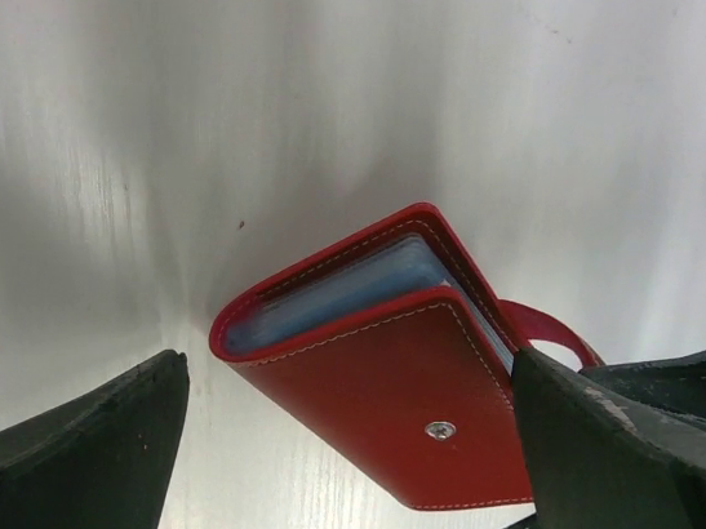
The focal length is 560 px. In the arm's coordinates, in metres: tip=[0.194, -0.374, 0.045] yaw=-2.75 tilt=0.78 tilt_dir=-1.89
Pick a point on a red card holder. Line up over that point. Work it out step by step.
Red card holder: pixel (389, 378)
Going straight down, the gripper lands at: (347, 362)
Offset right in the image ≈ 0.006 m
Offset up in the image ≈ -0.003 m
Image right, in the arm's axes = (cos(yaw), sin(yaw)) = (cos(-2.75), sin(-2.75)) = (-0.924, -0.382)
Image up, in the arm's axes = (-sin(yaw), cos(yaw)) = (0.382, -0.924)
Move = offset right × image right + offset up × image up = 0.006 × (-0.924, -0.382) + (-0.003) × (0.382, -0.924) = (-0.007, 0.000) m
New position = tip + move = (0.194, -0.374) + (-0.007, 0.000) = (0.187, -0.374) m
Length of the move = √((-0.007)² + 0.000²) = 0.007 m
Lined up to begin with (within 0.02 m)? 0.007 < 0.02, so yes
